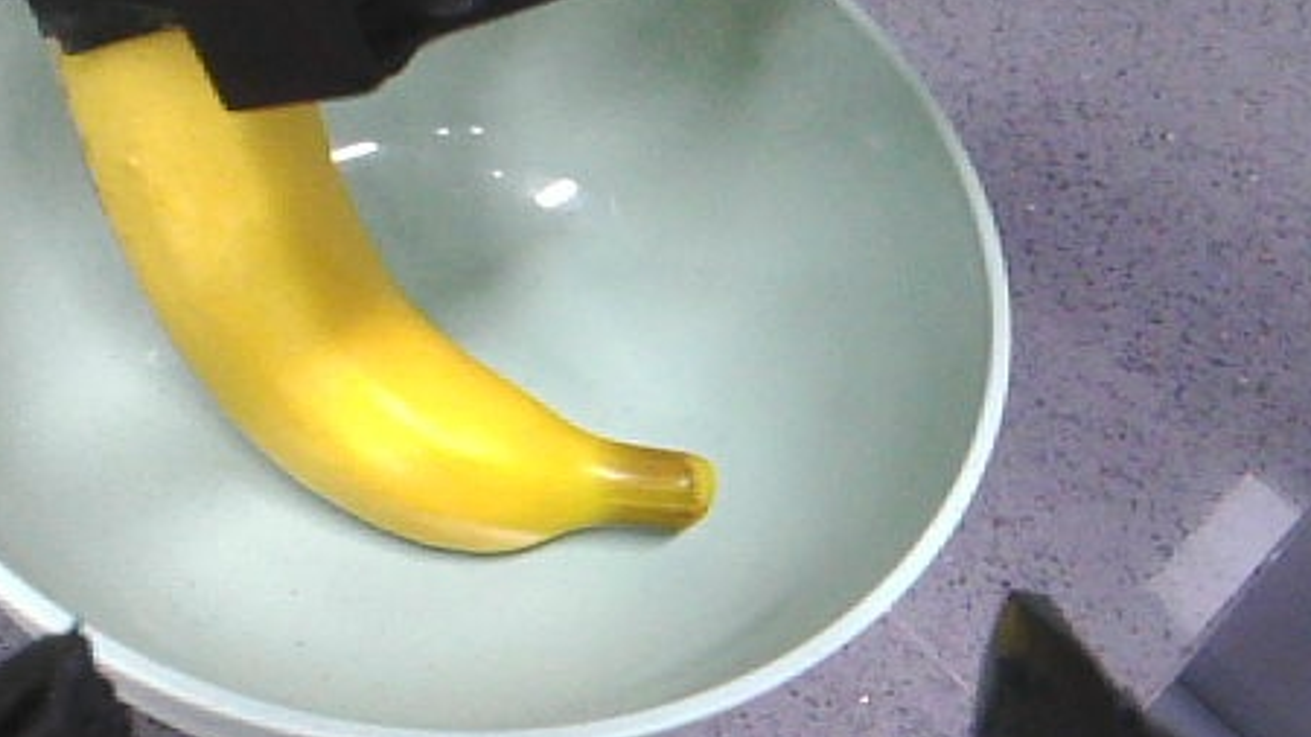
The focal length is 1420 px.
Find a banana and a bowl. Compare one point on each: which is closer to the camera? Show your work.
Banana: at (272, 289), depth ≈ 25.4 cm
Bowl: at (671, 190), depth ≈ 31.6 cm
Comparison: 25.4 < 31.6
Closer to the camera: banana
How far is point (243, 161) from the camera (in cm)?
24.4
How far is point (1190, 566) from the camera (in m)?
0.349
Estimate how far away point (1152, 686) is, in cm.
32.8
